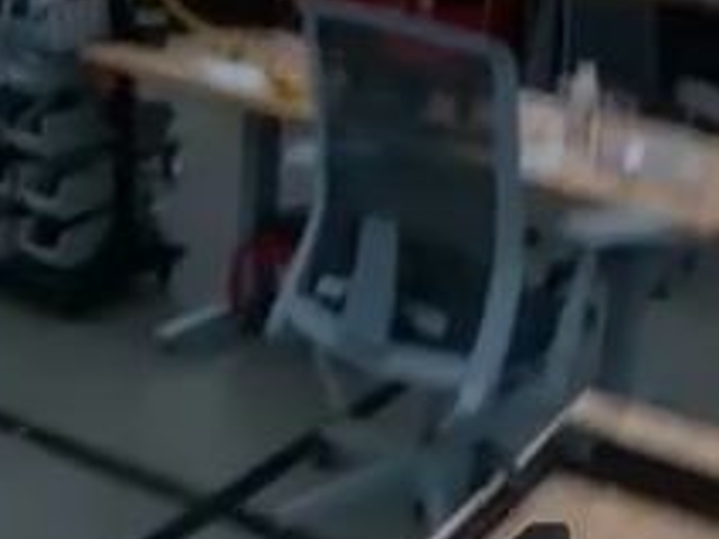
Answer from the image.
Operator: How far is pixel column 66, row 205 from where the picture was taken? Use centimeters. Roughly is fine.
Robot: The depth is 343 centimeters.
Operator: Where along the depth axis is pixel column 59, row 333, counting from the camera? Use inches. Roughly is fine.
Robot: Close to 133 inches.
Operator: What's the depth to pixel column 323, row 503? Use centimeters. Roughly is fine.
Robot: I'd estimate 255 centimeters.
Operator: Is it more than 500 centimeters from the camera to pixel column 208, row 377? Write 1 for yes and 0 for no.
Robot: 0
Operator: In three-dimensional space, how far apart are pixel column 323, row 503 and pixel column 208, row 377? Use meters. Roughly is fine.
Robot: Roughly 0.74 meters.
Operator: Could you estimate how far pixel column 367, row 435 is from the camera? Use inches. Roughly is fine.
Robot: Pixel column 367, row 435 sits about 115 inches away.
